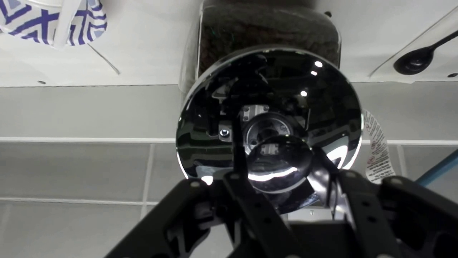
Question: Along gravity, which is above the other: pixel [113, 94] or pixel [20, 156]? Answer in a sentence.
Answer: It's pixel [20, 156].

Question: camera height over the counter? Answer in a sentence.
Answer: It's 23.3 cm up.

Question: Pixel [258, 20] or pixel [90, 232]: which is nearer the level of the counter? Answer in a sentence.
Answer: Pixel [258, 20] is lower.

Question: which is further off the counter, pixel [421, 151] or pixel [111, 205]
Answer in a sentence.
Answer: Pixel [111, 205] is higher.

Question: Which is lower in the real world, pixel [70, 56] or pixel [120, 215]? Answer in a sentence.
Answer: It's pixel [70, 56].

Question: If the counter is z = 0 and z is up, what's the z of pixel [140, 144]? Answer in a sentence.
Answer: It's 10.5 cm up.

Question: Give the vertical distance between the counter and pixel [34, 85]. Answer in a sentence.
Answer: It's 0.0 cm up.

